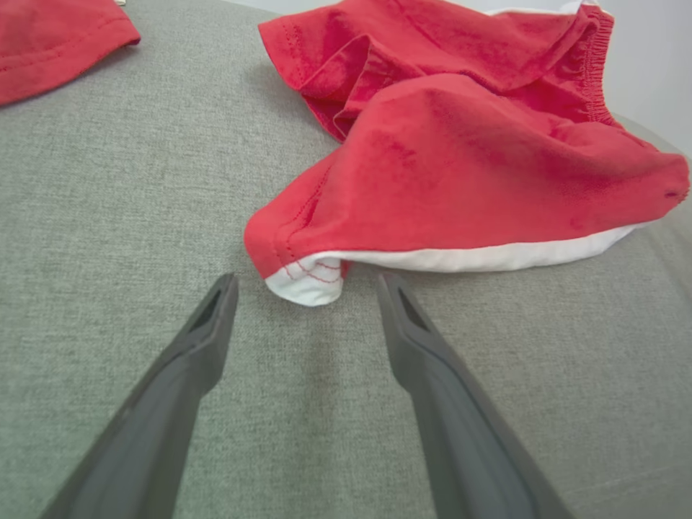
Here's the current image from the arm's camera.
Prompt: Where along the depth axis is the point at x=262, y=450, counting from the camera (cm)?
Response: 9.9 centimeters

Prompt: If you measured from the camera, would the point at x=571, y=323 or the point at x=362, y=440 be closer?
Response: The point at x=362, y=440

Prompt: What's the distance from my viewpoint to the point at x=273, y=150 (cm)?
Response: 15.9 centimeters

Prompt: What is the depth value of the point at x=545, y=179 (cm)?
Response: 17.3 centimeters

